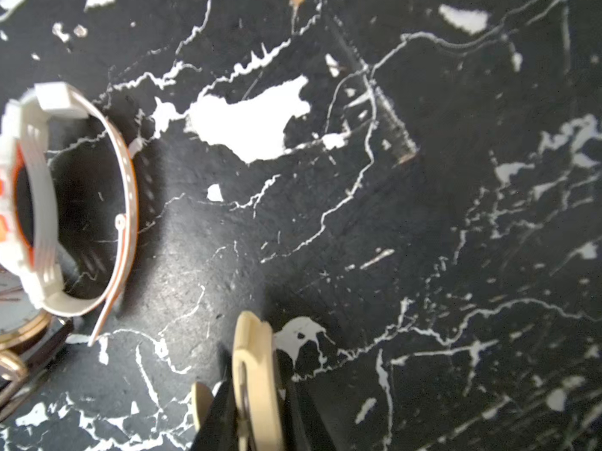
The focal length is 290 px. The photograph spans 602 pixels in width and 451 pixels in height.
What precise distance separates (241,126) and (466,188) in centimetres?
7.9

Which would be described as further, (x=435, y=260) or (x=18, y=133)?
(x=435, y=260)

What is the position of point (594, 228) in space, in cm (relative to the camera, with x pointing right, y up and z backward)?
(9.6, -0.1, -10.9)

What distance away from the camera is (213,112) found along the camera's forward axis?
0.316 feet

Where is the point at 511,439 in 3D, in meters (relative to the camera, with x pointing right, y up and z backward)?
(0.075, -0.072, -0.113)

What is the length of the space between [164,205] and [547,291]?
0.14m

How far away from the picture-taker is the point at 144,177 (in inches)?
3.78

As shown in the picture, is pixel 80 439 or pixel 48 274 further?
pixel 80 439

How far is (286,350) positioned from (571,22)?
5.36 inches

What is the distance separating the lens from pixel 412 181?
0.10 metres

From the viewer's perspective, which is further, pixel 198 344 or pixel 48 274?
pixel 198 344

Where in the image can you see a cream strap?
[253, 349]

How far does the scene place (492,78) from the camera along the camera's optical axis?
0.10m

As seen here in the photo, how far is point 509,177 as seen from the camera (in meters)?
0.11

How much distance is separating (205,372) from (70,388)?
0.05m

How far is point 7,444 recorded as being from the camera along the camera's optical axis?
0.10m

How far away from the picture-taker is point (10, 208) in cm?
6.8

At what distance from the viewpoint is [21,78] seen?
91mm
